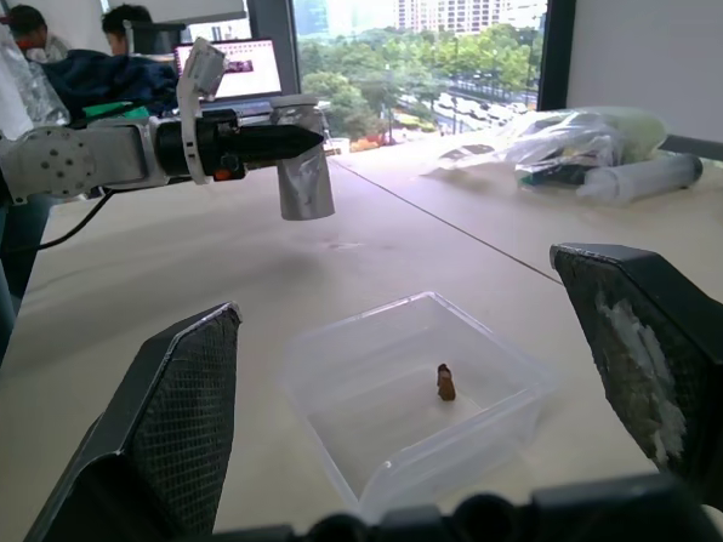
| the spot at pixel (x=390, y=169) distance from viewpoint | 72.1cm |
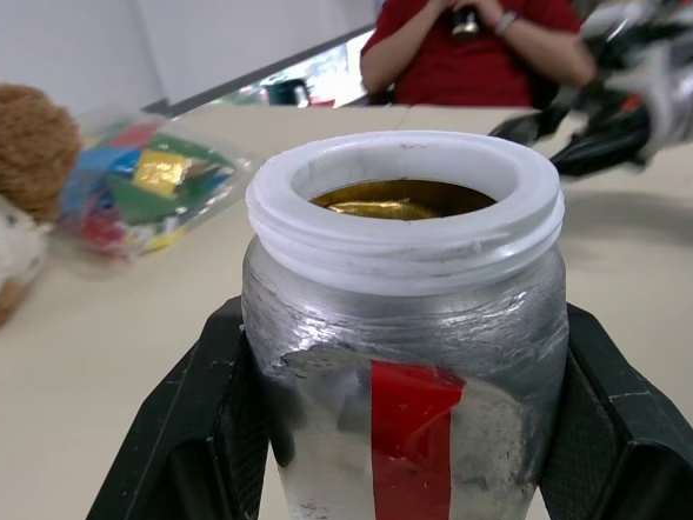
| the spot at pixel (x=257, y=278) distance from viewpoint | 6.5cm |
